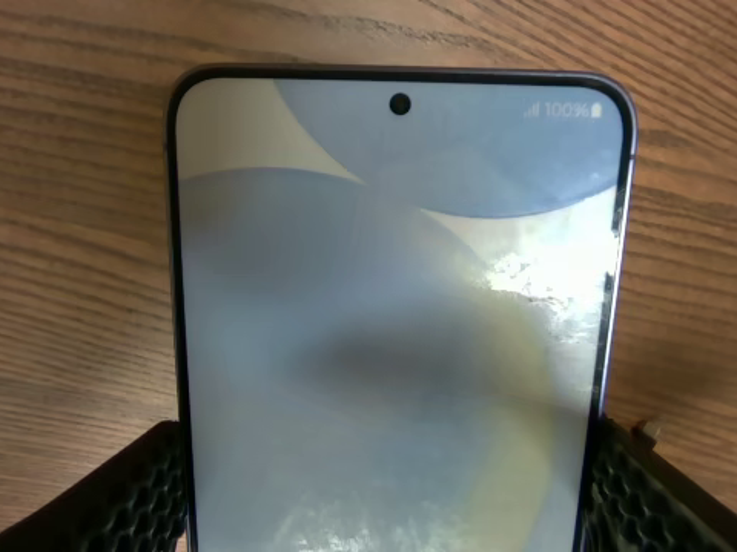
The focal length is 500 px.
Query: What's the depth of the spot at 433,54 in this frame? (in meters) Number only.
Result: 0.189
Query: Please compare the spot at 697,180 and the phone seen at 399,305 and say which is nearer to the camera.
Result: phone seen at 399,305
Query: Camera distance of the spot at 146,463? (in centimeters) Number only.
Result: 7.7
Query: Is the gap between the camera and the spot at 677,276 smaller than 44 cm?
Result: Yep
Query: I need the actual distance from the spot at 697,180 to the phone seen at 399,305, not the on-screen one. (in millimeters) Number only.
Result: 214
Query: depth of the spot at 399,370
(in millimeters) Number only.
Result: 88
